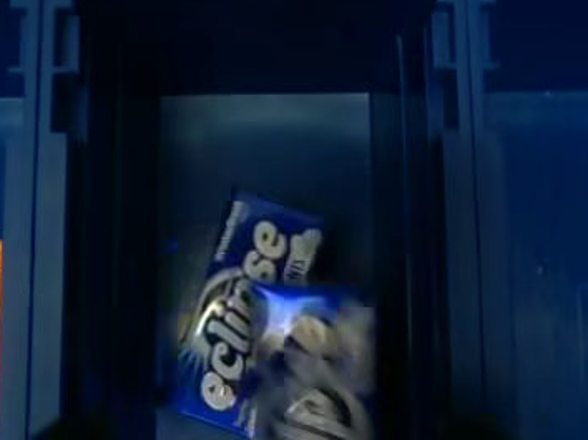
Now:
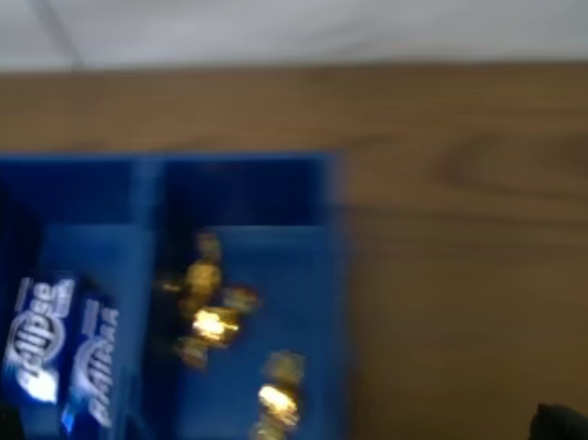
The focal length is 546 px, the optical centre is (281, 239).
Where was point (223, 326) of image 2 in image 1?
hidden
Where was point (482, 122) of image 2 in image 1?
out of view
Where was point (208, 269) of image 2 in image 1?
hidden
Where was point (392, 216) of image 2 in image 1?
out of view
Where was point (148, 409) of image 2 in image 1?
out of view
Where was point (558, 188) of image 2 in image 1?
out of view
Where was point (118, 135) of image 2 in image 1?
out of view
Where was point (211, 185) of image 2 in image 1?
[528, 16]
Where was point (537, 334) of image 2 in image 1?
out of view
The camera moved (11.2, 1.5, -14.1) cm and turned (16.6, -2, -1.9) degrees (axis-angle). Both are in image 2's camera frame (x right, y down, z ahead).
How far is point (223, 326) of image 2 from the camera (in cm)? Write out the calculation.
Same point in image 1: hidden, so can't triangulate
Estimated depth ≈ 31.7 cm
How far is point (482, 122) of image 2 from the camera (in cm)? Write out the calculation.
Same point in image 1: out of view, so can't triangulate
Estimated depth ≈ 37.7 cm
